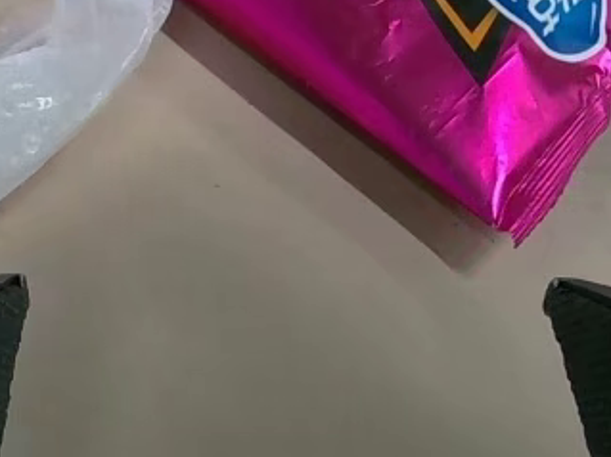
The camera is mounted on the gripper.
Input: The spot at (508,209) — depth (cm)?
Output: 18.0 centimetres.
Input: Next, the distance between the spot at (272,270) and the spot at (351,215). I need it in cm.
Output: The distance is about 2.7 centimetres.
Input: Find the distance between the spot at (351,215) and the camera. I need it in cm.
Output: The camera is 17.3 centimetres from the spot at (351,215).
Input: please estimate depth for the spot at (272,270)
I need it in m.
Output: Somewhere near 0.155 metres.
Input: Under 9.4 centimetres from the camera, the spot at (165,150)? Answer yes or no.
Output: no
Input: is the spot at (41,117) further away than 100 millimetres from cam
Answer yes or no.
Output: yes
